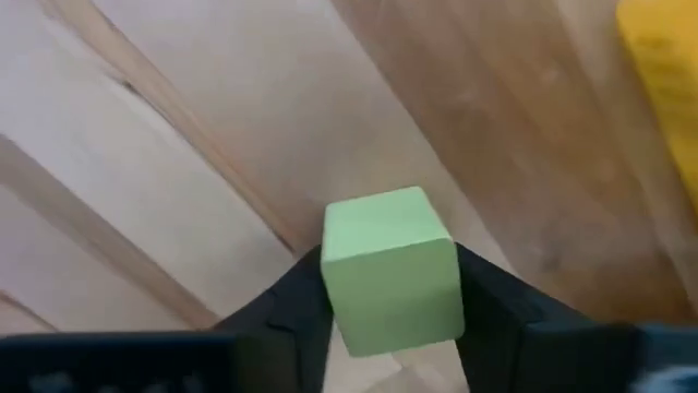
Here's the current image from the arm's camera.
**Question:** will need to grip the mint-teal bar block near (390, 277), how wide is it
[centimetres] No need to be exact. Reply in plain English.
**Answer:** 3 cm or so.

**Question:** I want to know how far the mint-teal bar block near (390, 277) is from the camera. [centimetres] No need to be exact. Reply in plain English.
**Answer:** I'd say 8 cm.

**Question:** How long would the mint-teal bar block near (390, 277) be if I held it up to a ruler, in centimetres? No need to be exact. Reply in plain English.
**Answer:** I make the mint-teal bar block near (390, 277) about 4 cm.

